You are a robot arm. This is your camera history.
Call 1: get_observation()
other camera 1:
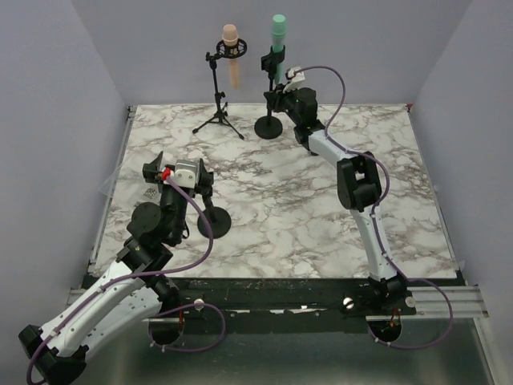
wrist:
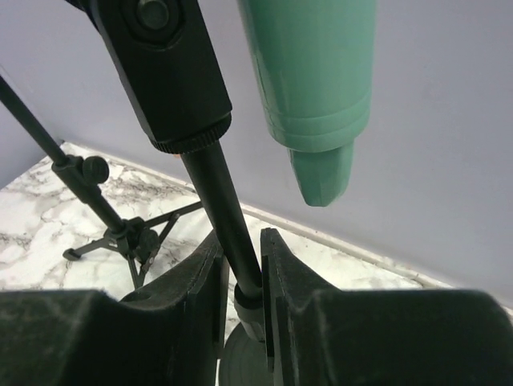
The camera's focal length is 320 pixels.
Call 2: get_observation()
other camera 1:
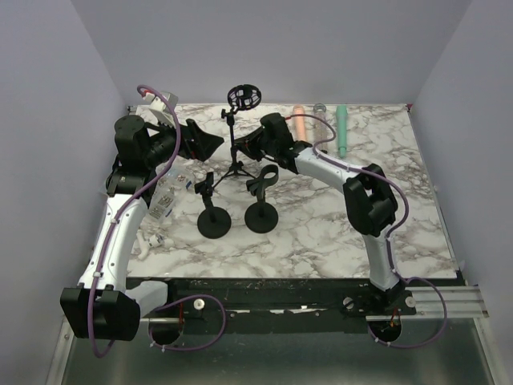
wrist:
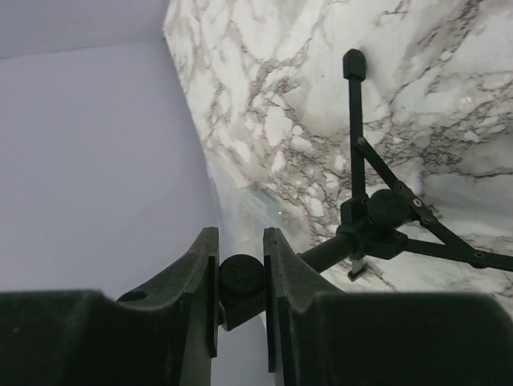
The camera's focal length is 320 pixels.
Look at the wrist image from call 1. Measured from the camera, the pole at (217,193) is 10.2 cm away.
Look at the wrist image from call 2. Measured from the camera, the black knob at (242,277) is 13.3 cm away.
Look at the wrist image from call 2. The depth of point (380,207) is 18.5 cm.
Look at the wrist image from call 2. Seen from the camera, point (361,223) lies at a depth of 19.0 cm.
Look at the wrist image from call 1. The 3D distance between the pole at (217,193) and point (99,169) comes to 17.8 cm.
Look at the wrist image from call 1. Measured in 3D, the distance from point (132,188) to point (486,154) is 41.1 cm.
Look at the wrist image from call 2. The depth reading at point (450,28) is 16.7 cm.
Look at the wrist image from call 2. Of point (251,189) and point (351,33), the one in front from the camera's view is point (351,33).
